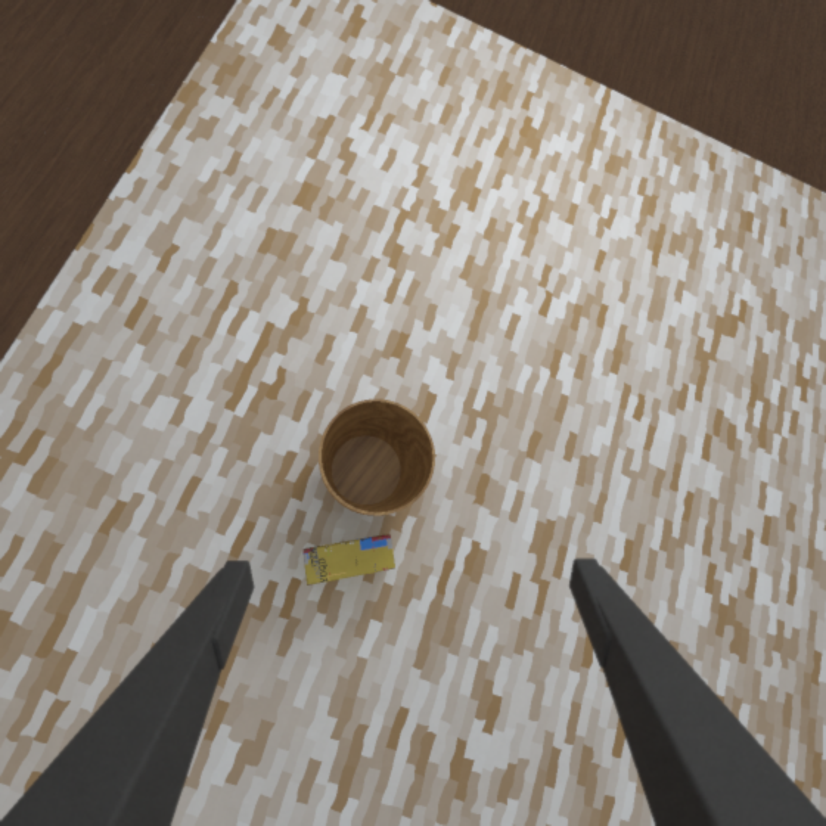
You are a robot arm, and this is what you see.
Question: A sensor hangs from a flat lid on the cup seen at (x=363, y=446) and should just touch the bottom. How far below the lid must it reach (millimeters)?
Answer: 84mm

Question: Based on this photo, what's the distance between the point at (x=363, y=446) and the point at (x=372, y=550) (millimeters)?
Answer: 103mm

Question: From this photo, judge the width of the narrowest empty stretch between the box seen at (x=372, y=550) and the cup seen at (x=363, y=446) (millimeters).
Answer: 18mm

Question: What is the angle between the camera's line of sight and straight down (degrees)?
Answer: 18°

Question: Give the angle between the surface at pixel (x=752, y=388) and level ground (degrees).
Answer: 0°

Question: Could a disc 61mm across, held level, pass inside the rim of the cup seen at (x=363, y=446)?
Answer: yes

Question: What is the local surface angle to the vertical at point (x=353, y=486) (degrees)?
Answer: 90°

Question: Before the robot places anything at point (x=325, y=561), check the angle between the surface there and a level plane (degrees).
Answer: 0°

